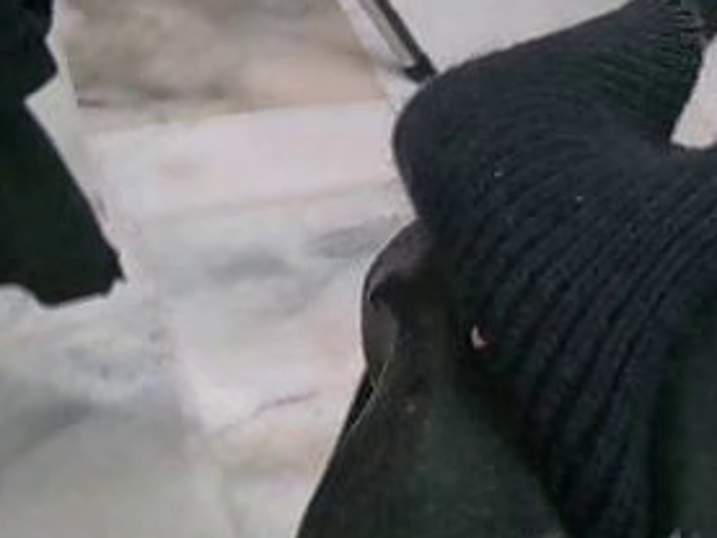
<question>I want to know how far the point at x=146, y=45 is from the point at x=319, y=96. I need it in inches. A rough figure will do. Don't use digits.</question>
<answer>Seven inches.</answer>
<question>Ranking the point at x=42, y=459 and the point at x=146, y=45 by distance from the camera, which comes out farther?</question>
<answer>The point at x=146, y=45.</answer>
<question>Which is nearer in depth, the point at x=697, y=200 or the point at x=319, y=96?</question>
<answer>The point at x=697, y=200.</answer>
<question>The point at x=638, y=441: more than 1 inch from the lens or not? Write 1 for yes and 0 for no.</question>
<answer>1</answer>
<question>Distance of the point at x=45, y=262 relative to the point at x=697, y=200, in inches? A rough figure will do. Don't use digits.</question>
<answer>Twenty-eight inches.</answer>
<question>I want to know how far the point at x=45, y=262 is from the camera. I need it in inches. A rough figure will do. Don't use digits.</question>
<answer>Twenty-nine inches.</answer>
